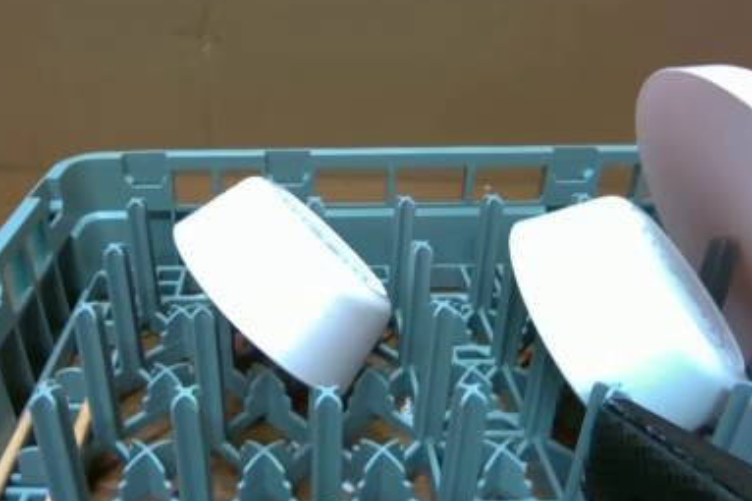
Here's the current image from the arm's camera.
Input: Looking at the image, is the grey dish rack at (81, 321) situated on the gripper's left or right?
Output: Pretty sure it's left.
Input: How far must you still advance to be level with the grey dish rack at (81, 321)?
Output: Around 158 mm to go.
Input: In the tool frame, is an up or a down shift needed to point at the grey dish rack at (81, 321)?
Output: The gripper should go down.
